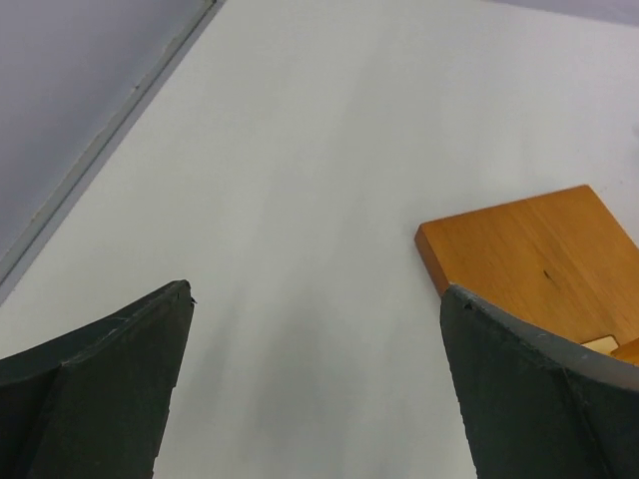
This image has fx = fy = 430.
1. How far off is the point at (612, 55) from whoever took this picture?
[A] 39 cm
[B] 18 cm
A
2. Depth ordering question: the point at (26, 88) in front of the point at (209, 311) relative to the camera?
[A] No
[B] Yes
A
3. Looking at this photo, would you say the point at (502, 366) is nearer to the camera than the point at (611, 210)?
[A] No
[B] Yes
B
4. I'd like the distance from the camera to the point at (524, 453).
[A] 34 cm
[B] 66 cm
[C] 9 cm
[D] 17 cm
C
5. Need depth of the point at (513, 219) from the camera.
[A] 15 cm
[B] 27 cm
B
